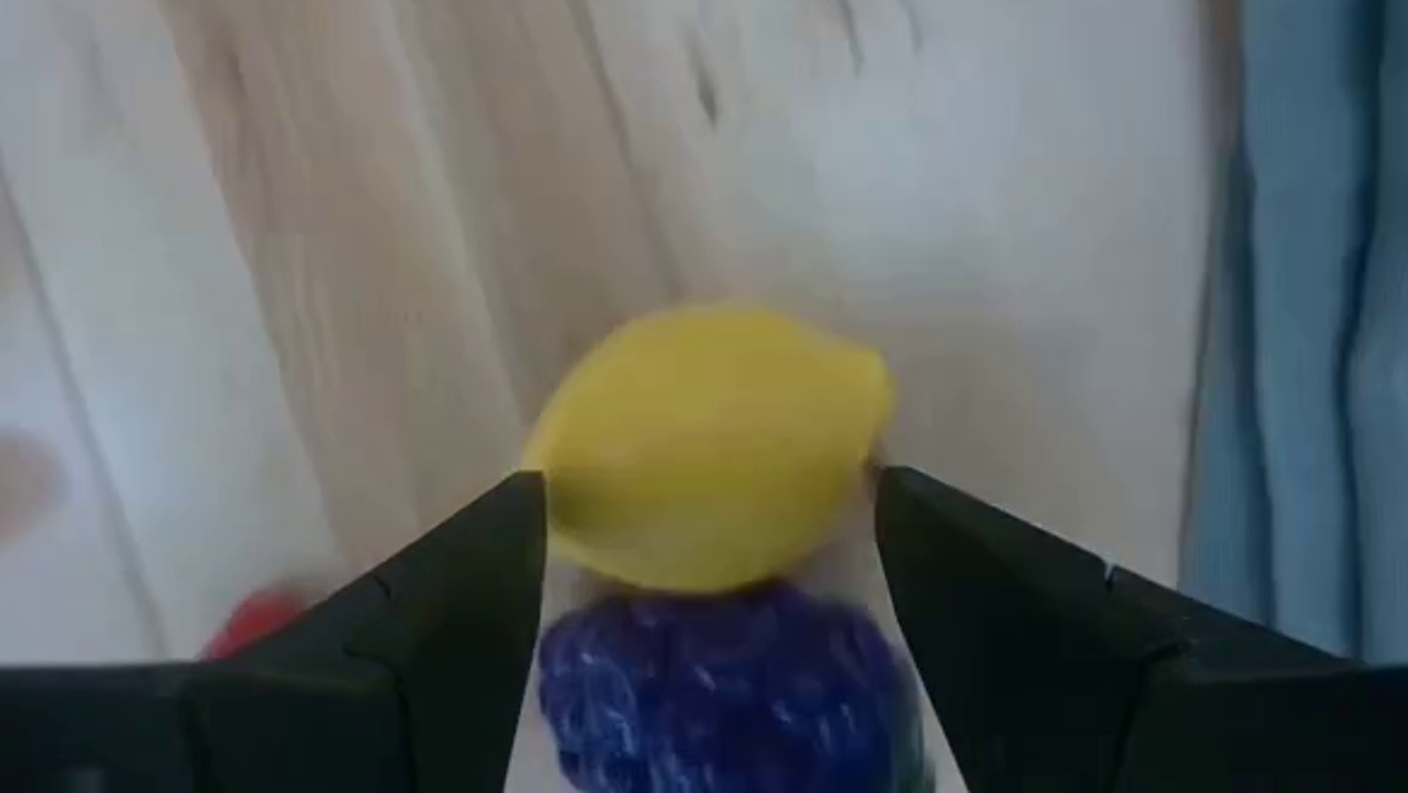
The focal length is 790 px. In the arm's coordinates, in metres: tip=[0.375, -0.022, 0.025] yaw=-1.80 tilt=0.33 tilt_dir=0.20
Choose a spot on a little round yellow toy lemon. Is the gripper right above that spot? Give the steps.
Little round yellow toy lemon: pixel (714, 418)
Spot straight below the gripper: (716, 496)
Error right in the picture ≈ 0.000 m
Error up in the picture ≈ 0.011 m
Picture right, in the arm's axes = (cos(yaw), sin(yaw)) = (cos(-1.80), sin(-1.80)) = (-0.227, -0.974)
Picture up, in the arm's axes = (-sin(yaw), cos(yaw)) = (0.974, -0.227)
Move = error right * picture right + error up * picture up = 0.000 * (-0.227, -0.974) + 0.011 * (0.974, -0.227) = (0.011, -0.002) m
Goal = tip + move = (0.375, -0.022) + (0.011, -0.002) = (0.386, -0.024) m
Distance to move = sqrt(0.011^2 + (-0.002)^2) = 0.011 m
Lined up (within 0.02 m)? 0.011 < 0.02, so yes
